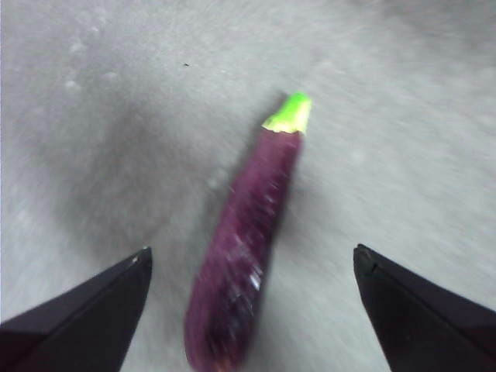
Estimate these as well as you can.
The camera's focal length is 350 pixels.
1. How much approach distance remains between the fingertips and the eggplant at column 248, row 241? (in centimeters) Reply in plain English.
Roughly 6.8 centimetres.
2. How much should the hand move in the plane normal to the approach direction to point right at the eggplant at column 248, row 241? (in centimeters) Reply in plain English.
You'd move 0.3 centimetres left and 3.1 centimetres down.
